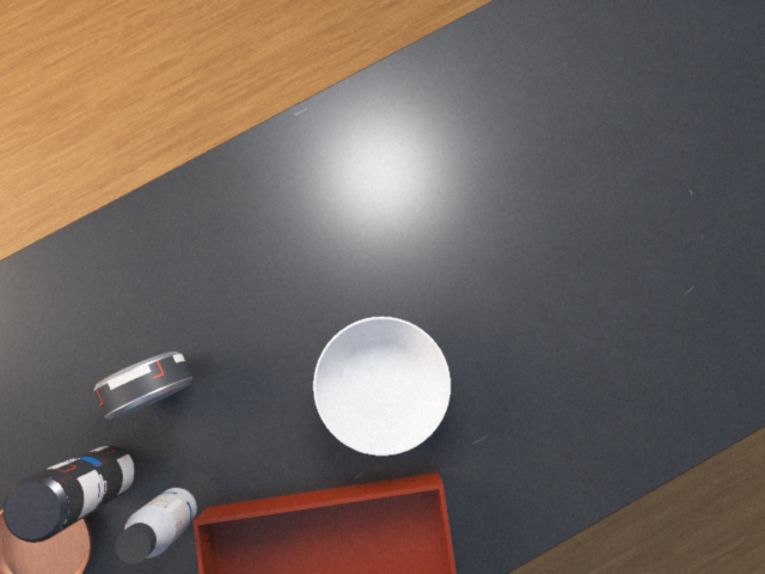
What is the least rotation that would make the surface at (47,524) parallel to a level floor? about 1 degree
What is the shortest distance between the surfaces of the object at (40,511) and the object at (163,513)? about 3.0 centimetres
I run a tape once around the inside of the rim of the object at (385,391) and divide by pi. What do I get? about 12.7 centimetres
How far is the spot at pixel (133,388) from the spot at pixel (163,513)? about 11.8 centimetres
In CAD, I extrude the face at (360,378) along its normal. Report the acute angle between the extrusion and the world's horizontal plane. about 90 degrees
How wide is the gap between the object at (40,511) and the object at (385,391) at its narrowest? about 20.3 centimetres
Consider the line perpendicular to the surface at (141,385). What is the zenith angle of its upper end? about 19 degrees
